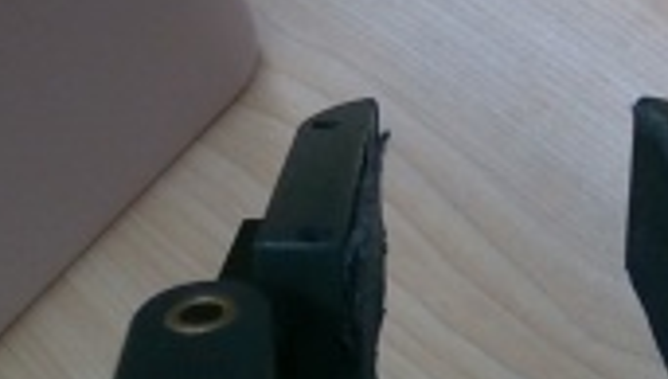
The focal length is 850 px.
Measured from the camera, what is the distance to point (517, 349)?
23.1 cm

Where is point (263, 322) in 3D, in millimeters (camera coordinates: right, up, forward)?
(-5, -10, 71)

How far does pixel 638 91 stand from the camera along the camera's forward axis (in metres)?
0.245

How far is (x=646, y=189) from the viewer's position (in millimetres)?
93

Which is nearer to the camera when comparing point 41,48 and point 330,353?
point 330,353

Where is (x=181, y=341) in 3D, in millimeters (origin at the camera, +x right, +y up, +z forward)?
(-11, -12, 69)

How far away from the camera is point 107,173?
0.235 meters

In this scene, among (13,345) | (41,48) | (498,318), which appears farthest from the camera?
(13,345)

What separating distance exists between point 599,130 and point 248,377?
20.0 cm

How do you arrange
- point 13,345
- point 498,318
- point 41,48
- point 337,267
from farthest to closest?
1. point 13,345
2. point 498,318
3. point 41,48
4. point 337,267

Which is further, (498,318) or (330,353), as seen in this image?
(498,318)

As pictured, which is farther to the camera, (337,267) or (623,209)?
(623,209)

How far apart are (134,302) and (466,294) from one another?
0.310 ft

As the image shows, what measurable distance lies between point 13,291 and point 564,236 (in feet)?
0.493

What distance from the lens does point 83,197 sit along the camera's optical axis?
0.235 metres

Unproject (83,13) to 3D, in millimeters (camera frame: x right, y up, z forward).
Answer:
(-52, 38, 185)

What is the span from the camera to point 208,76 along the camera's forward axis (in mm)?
240

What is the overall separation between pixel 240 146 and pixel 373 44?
0.051m

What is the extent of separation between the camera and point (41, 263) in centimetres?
24.1

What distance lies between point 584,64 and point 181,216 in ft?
0.422

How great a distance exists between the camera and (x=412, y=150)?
25.2cm

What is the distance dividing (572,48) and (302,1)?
87 millimetres

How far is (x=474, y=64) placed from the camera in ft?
0.841
